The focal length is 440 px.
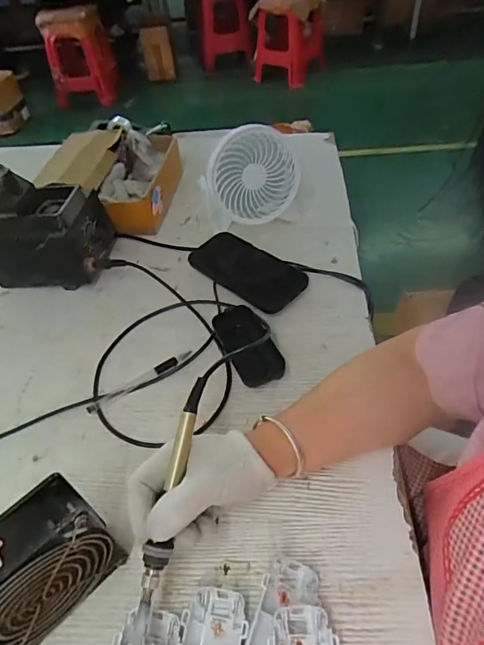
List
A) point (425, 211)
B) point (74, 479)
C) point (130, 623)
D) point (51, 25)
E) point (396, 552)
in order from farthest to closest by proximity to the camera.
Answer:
point (425, 211) → point (51, 25) → point (74, 479) → point (396, 552) → point (130, 623)

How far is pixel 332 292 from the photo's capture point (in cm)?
56.6

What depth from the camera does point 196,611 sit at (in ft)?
1.138

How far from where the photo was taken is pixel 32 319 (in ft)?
1.883

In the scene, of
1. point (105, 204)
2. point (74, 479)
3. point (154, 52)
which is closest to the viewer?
point (74, 479)

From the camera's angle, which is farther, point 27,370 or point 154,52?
point 154,52

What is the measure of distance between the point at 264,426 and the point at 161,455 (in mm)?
96

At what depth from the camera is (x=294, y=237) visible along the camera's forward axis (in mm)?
646

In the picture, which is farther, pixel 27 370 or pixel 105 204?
pixel 105 204

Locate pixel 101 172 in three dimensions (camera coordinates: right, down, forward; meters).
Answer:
(-0.213, -0.227, 0.666)

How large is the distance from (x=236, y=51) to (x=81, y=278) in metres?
2.249

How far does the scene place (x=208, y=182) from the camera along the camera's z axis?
56.9 cm

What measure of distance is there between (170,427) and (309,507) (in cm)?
16.0

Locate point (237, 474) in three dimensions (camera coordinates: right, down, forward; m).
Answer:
(-0.004, 0.121, 0.350)

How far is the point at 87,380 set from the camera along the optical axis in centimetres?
49.8

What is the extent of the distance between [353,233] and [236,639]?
527mm

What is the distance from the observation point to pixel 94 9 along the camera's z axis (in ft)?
5.352

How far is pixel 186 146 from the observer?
34.63 inches

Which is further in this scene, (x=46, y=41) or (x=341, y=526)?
(x=46, y=41)

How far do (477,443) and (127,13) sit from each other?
2.268m

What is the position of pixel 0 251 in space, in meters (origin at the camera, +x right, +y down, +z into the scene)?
(-0.305, -0.090, 0.555)

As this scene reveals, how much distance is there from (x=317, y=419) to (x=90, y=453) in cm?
23.2

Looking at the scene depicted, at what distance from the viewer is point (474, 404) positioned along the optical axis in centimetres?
39.8
